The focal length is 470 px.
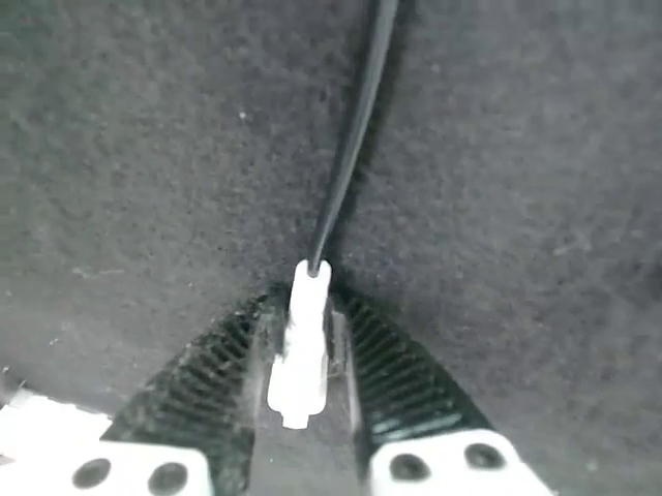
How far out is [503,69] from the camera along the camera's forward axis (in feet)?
0.21

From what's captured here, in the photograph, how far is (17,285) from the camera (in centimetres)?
13.5

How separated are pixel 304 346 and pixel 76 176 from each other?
0.204 ft

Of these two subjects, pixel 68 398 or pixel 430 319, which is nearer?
pixel 430 319

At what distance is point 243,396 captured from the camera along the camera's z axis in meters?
0.09

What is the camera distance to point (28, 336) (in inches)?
6.24

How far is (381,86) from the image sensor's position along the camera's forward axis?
6.8 cm

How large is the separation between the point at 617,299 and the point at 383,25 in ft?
0.21

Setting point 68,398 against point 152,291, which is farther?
point 68,398

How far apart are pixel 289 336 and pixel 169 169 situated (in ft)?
0.16

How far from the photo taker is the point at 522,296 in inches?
3.56

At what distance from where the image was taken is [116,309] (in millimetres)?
131

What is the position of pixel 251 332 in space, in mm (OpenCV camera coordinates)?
(-16, 20, 106)

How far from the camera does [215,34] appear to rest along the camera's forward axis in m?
0.07

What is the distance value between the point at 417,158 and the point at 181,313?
0.260 ft

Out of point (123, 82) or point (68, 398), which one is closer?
point (123, 82)

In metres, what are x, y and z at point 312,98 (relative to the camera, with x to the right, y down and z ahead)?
(-0.002, -0.022, 0.072)
